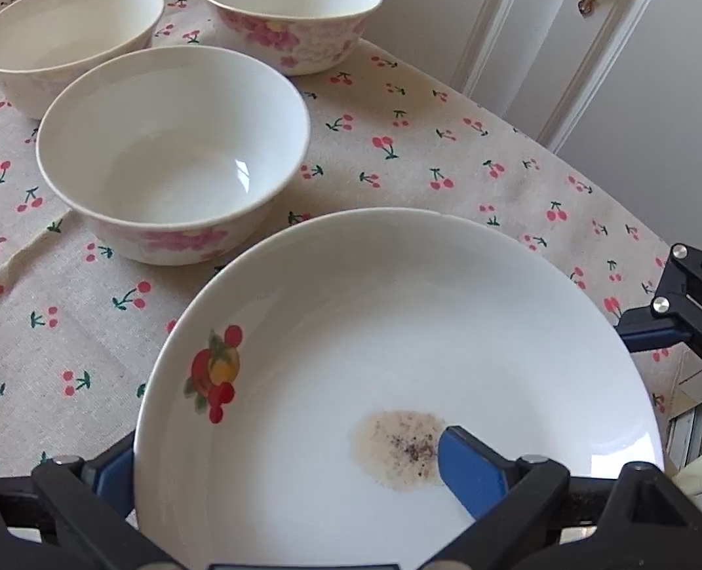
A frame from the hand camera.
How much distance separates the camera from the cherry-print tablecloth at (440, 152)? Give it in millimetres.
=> 273
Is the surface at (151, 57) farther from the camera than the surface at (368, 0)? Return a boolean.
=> False
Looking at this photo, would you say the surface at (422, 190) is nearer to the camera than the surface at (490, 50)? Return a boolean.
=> True
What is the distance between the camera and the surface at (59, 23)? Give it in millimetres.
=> 233
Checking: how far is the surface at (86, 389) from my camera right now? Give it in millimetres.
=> 162
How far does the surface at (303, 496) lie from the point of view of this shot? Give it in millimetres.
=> 140
